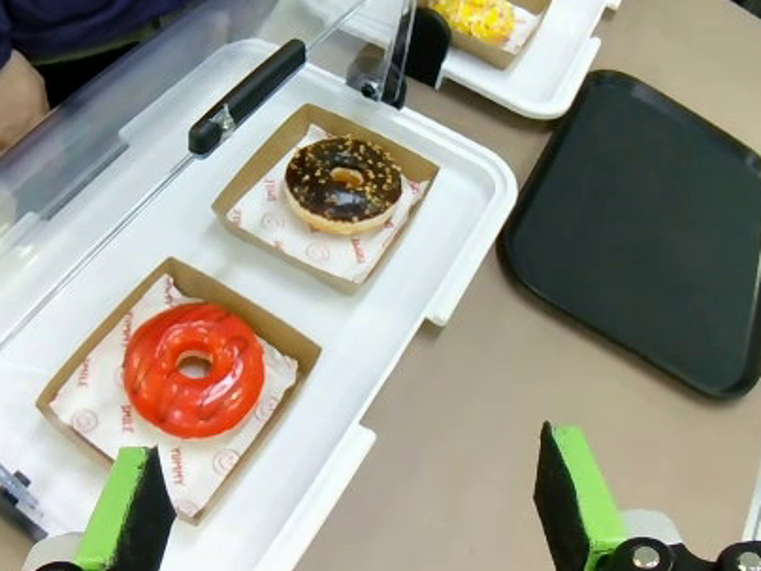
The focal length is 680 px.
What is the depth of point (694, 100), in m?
0.706
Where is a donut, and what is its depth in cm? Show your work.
Location: (183, 406)
Endpoints: (132, 403), (256, 340)
Apparent span = √((256 − 132)² + (403 − 340)²) = 139 px
Real span ≈ 8.9 cm
Depth = focal length × real span / apparent span = 680 × 8.9 / 139 = 43.5 cm
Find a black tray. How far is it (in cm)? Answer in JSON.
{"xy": [645, 223], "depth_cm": 58.5}
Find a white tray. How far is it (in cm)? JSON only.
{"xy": [226, 566], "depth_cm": 38.1}
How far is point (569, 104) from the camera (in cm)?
63.1
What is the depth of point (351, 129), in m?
0.572
